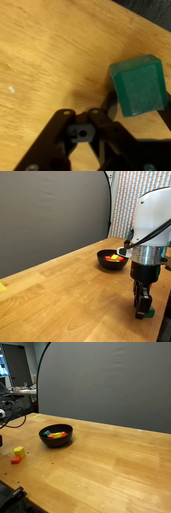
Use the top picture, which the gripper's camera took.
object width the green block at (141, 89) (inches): 1.5
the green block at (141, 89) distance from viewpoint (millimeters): 137
